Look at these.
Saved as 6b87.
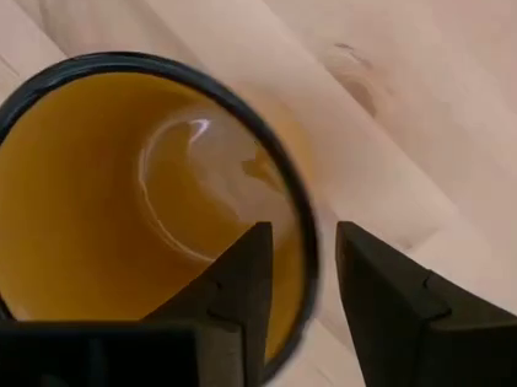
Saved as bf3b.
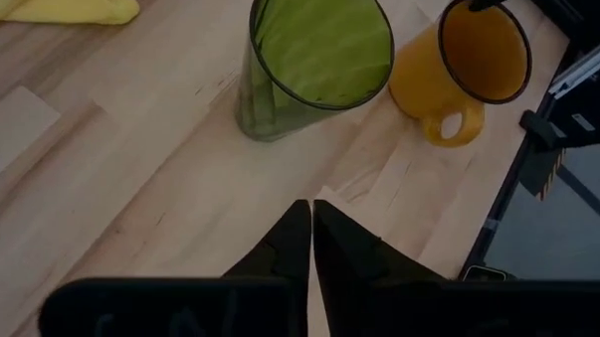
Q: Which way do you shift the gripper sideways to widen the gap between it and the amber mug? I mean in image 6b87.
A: right
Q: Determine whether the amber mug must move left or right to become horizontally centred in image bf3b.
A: left
